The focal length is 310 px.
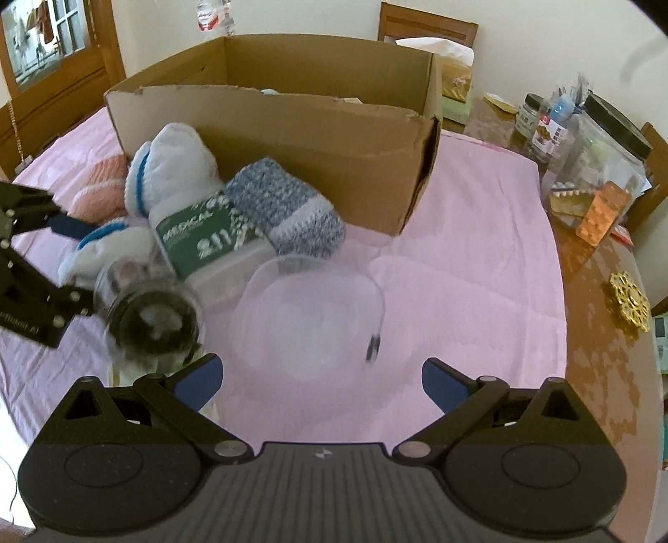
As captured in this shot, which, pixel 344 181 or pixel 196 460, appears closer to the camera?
pixel 196 460

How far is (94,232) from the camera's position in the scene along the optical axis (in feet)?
0.65

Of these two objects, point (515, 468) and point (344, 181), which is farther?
point (344, 181)

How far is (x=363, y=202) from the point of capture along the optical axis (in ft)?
0.72

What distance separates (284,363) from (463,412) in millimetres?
124

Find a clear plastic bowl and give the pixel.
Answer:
(313,318)

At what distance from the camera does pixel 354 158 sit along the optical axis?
189mm

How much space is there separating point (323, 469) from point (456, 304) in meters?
0.18

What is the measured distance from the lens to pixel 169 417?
6.4cm

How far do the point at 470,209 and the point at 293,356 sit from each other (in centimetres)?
21.1

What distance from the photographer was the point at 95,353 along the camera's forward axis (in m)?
0.17

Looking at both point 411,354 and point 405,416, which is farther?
point 411,354

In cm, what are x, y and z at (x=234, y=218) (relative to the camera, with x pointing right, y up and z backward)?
(-5.6, 4.3, -18.6)

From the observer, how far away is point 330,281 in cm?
21.2

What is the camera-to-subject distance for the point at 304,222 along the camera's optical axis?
0.18 meters

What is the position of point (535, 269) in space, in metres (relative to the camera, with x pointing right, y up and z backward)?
(0.185, 0.015, -0.226)

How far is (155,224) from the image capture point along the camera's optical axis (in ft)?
0.61

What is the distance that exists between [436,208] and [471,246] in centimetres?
4.9
